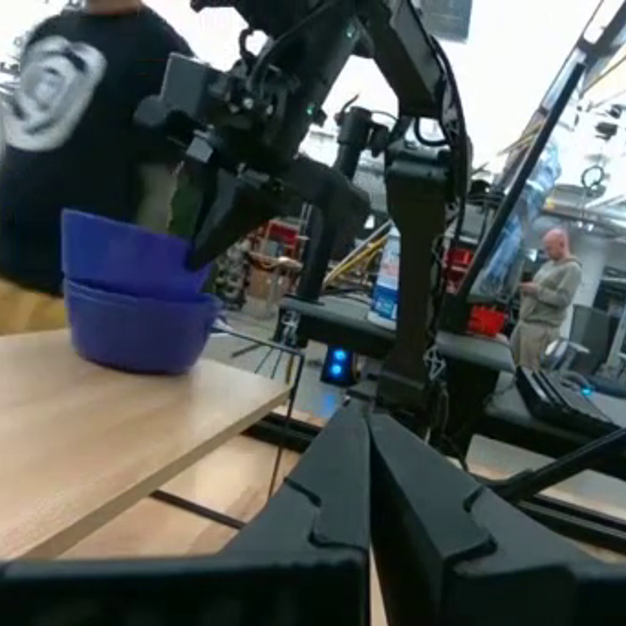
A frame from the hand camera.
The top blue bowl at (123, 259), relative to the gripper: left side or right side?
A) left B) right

A)

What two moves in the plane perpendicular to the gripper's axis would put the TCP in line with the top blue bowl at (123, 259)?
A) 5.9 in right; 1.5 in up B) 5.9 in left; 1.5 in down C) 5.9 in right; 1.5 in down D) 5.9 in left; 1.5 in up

B)

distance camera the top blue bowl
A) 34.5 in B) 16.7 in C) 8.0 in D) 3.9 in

B)

